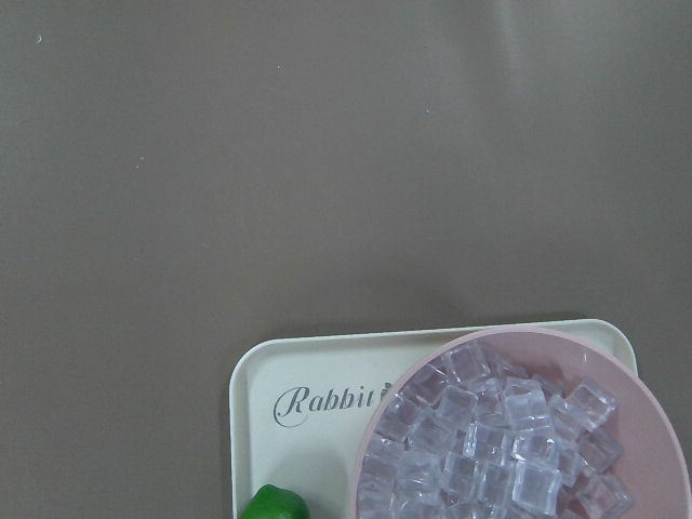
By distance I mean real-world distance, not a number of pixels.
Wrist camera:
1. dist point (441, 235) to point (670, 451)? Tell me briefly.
roughly 20.2cm
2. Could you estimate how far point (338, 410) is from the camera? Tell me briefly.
Roughly 36.3cm from the viewpoint.
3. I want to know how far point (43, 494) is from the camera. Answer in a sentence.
I'd estimate 33.6cm.
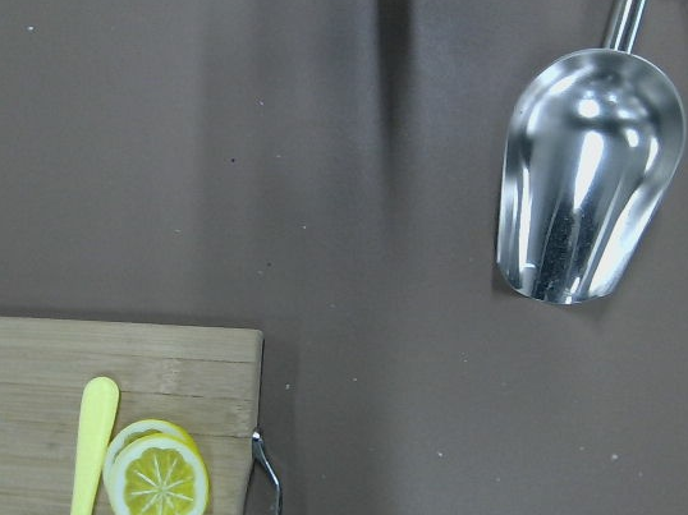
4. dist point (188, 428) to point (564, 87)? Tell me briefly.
roughly 30.8cm
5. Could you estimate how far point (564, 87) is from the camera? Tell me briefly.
Roughly 35.3cm from the viewpoint.
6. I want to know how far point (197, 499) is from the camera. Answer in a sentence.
I'd estimate 34.1cm.
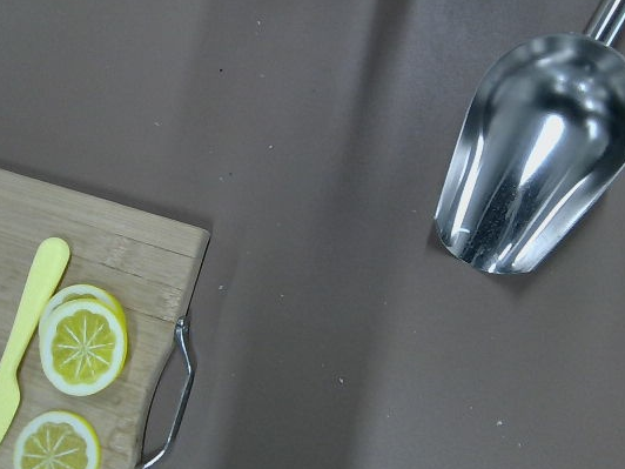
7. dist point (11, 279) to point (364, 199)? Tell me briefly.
roughly 25.1cm
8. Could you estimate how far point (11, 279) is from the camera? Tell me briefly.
Roughly 38.3cm from the viewpoint.
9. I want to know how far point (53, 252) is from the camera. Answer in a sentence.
I'd estimate 37.5cm.
